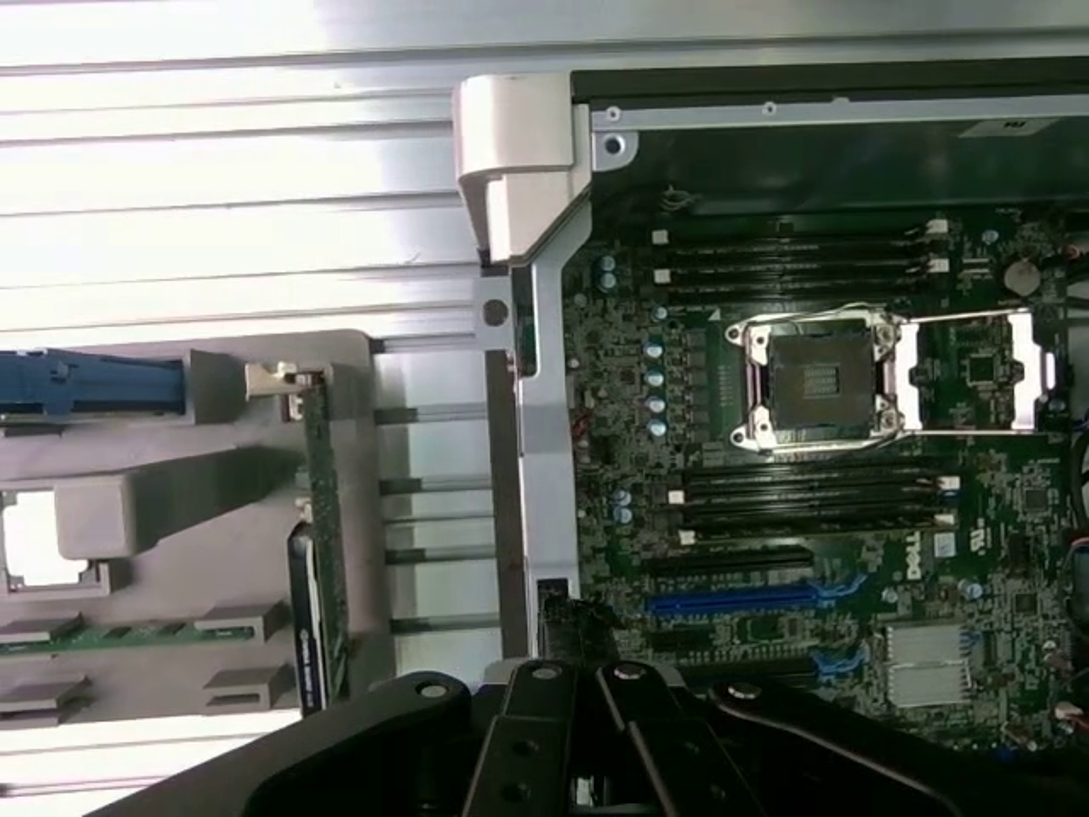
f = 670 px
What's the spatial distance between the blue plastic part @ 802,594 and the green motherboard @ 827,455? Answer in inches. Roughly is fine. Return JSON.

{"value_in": 3}

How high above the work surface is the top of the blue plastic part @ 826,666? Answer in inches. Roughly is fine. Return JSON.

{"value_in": 1}

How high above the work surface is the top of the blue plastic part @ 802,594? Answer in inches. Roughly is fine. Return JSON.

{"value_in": 1}

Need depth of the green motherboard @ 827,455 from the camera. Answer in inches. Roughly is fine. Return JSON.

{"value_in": 14}

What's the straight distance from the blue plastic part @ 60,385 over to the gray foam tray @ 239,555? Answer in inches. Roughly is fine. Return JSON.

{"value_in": 6}

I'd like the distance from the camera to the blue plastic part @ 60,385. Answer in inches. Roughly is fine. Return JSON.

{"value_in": 10}

